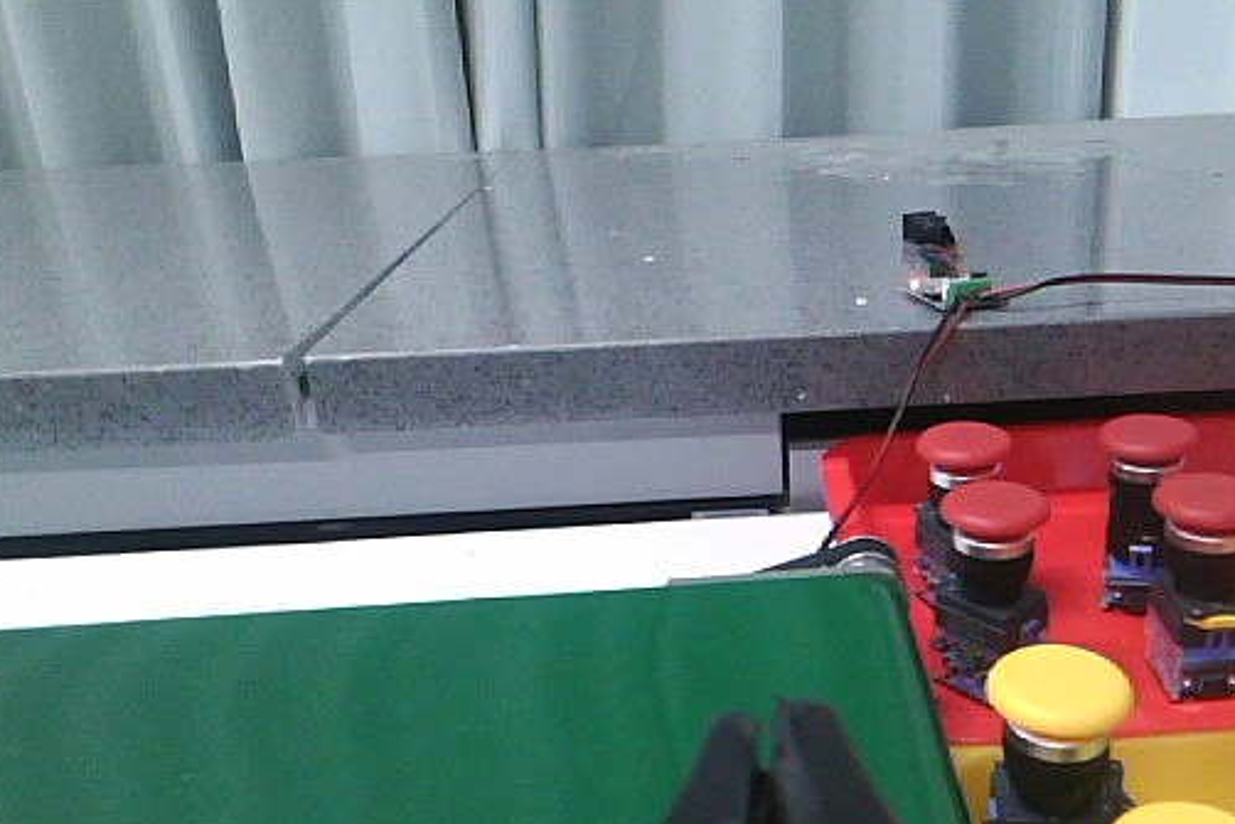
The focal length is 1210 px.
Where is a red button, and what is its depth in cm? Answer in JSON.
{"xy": [992, 512], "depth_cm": 42.0}
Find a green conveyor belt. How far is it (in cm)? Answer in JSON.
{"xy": [416, 773], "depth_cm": 31.7}
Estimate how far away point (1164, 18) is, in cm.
113.2
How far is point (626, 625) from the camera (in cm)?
37.7
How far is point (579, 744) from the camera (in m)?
0.324
